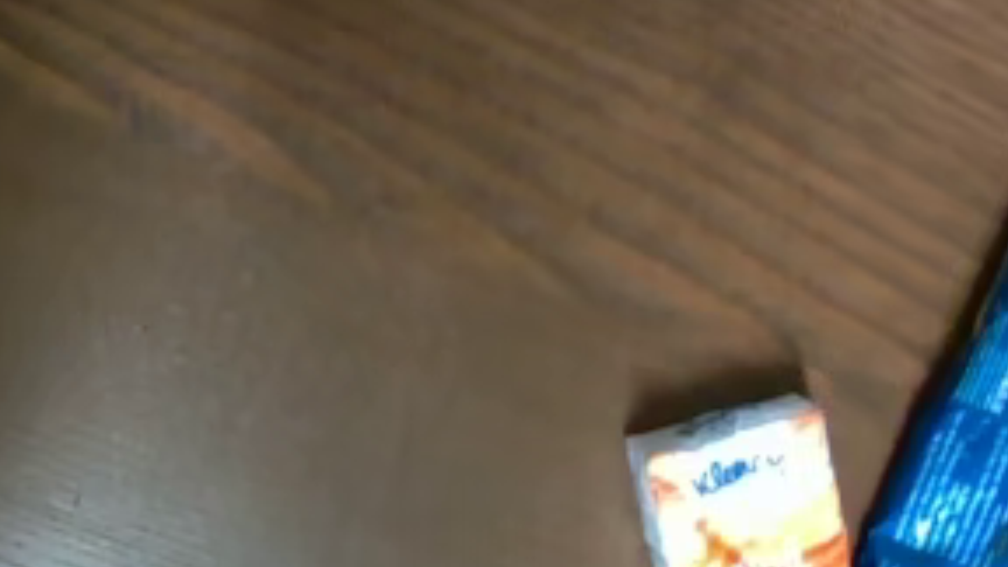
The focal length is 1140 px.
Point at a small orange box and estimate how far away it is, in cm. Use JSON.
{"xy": [729, 470], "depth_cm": 31.1}
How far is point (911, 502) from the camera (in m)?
0.334
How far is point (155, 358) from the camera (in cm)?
31.6
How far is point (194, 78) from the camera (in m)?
0.310
